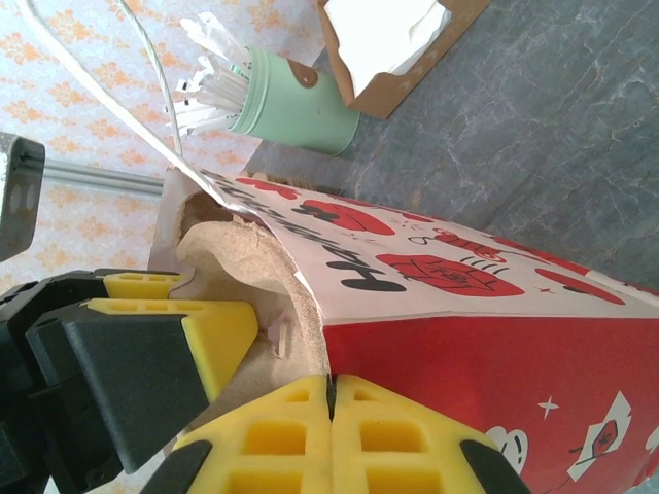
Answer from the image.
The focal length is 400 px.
| the bag located at 494,340 observed depth | 11.7 cm |
| more distant of the surface at 285,97 / the surface at 211,170 | the surface at 211,170 |
| range the surface at 565,422 to the bag located at 494,340 | 6.2 cm |
| less depth (the surface at 98,369 vs the surface at 241,429) | the surface at 241,429 |
| camera range to the surface at 565,422 | 14.7 cm |
